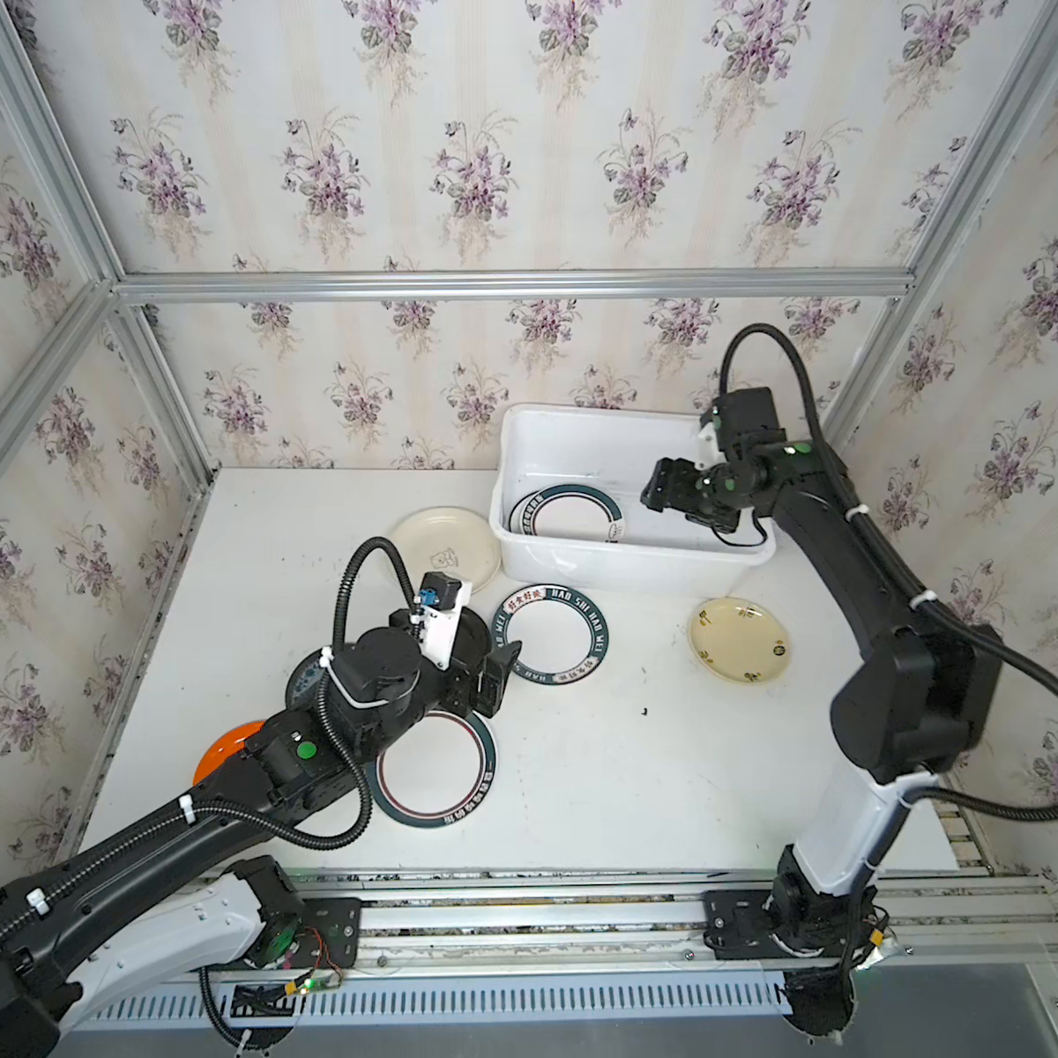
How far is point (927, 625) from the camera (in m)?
0.494
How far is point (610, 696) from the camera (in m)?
0.944
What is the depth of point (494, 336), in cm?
110.5
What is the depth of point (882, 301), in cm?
103.4
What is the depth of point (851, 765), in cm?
53.7
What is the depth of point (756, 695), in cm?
95.2
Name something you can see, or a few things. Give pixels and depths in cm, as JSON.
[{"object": "aluminium frame", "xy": [904, 284], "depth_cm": 98.8}]
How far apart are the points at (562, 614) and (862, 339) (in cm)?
68.7
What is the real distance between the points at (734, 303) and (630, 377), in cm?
20.7
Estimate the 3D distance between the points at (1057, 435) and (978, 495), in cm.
13.3
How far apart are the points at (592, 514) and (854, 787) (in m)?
0.664
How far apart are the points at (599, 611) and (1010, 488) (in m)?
0.570
